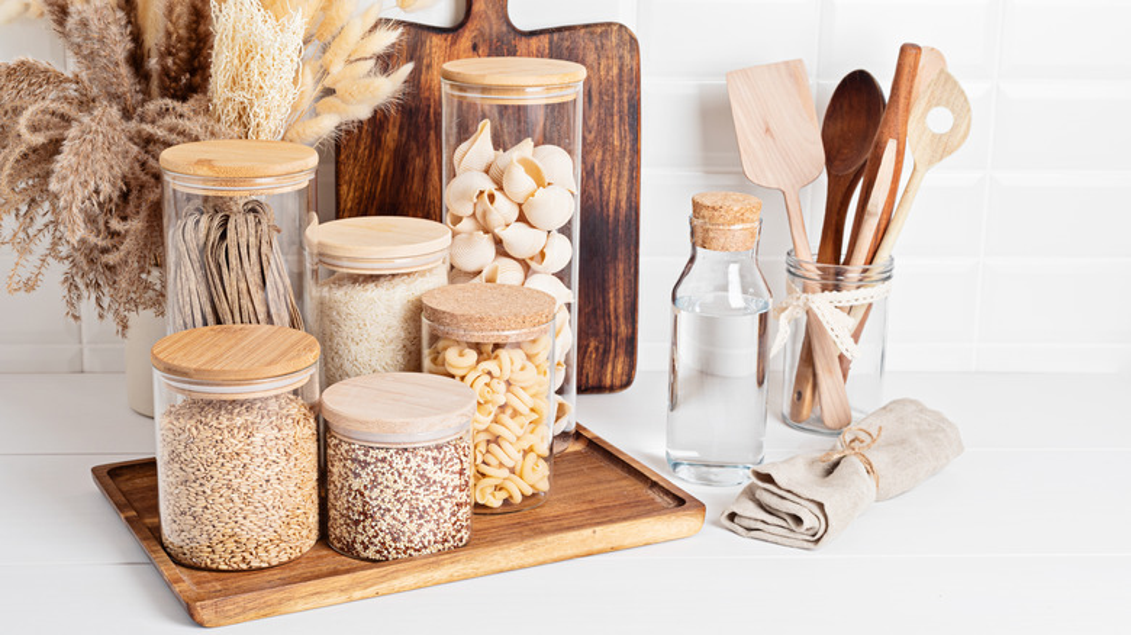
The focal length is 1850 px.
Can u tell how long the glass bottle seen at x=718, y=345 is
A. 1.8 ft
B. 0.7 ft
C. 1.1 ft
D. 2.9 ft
B.

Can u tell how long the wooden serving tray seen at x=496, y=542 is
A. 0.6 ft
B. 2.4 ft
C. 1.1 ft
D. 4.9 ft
C.

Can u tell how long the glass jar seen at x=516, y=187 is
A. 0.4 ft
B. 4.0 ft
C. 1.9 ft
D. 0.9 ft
D.

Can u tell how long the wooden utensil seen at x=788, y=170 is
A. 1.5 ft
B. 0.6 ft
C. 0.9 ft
C.

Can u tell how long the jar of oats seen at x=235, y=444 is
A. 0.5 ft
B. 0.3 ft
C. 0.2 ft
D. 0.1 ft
A.

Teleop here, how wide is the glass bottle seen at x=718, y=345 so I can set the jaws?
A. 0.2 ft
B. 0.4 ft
A.

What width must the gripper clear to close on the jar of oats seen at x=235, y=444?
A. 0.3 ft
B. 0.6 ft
A.

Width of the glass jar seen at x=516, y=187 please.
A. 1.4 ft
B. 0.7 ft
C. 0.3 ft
C.

